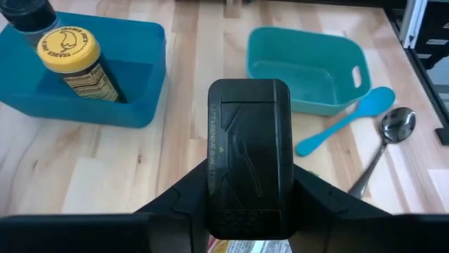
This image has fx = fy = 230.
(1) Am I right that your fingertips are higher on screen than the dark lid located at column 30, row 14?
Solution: No
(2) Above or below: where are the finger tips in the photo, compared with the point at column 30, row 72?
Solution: Below
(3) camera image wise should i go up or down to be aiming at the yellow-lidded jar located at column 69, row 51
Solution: Up
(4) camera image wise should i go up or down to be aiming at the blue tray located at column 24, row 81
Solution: Up
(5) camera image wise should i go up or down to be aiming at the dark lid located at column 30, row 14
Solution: Up
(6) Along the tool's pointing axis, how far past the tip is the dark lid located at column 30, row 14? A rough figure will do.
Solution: Approx. 0.16 metres
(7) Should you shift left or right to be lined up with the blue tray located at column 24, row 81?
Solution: Left
